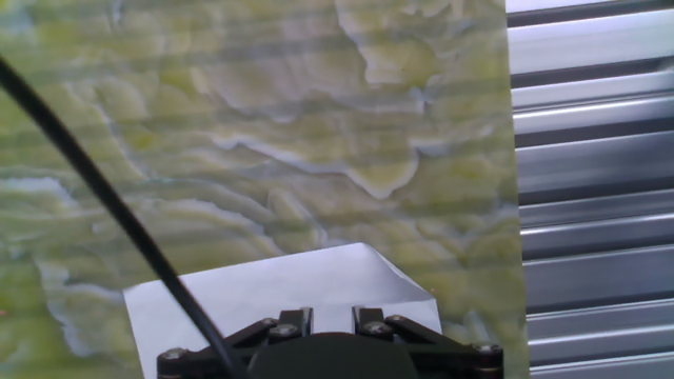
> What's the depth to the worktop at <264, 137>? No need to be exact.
323 mm
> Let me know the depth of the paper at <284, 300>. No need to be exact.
333 mm
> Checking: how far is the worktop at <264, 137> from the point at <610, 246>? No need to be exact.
249 mm
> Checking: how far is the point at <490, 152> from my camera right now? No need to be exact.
322 mm
